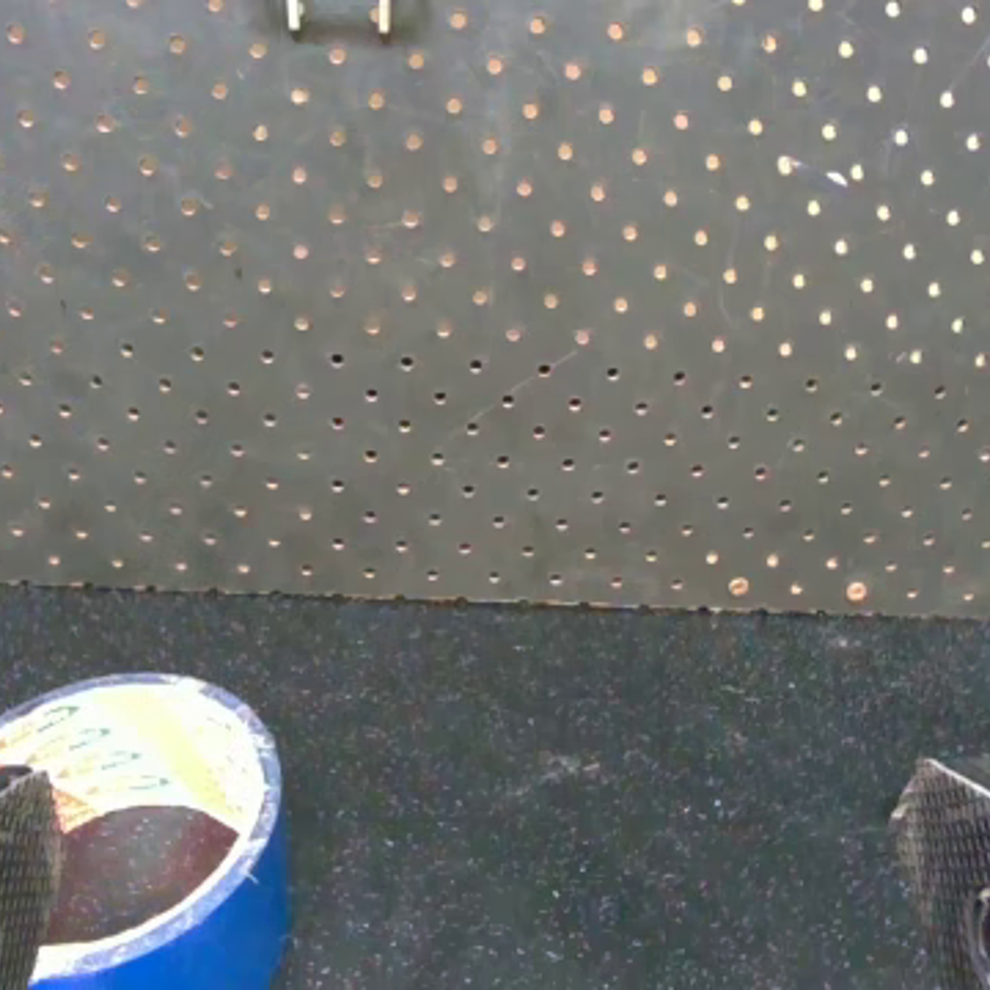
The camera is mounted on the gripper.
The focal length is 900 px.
Compute the distance along the gripper's forward axis from the finger tips to the blue tape roll at column 210, row 939.
(a) 161 mm
(b) 94 mm
(c) 55 mm
(d) 276 mm
-> (c) 55 mm
So how far away from us is the pegboard at column 724, row 303 in this picture?
(a) 93 mm
(b) 174 mm
(c) 327 mm
(d) 50 mm
-> (c) 327 mm
Please say if the blue tape roll at column 210, row 939 is on the left or right of the tool.
(a) left
(b) right
-> (a) left
Does reaching the pegboard at column 724, row 303 mean moving the hand left or right?
(a) right
(b) left
-> (a) right
